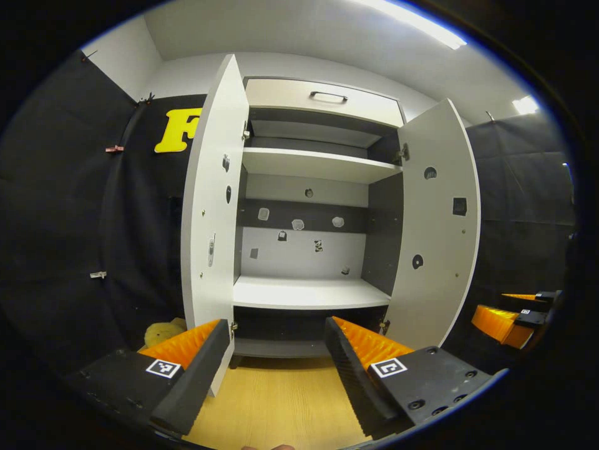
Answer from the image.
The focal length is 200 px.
lens-to-shoe cabinet at column 313, row 205 distance - 795 millimeters
lens-to-point column 239, row 279 distance - 678 millimeters
lens-to-point column 392, row 346 distance - 90 millimeters
lens-to-point column 309, row 251 distance - 794 millimeters
